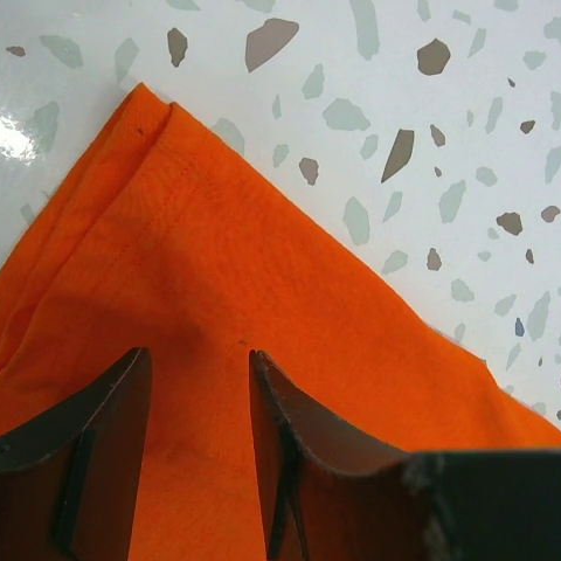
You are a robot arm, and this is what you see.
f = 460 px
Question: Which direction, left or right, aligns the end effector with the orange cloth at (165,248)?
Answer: Left

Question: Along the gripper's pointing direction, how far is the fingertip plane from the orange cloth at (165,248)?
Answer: Approx. 0.03 metres

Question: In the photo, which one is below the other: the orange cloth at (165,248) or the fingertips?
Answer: The fingertips

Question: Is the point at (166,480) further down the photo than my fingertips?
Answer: Yes

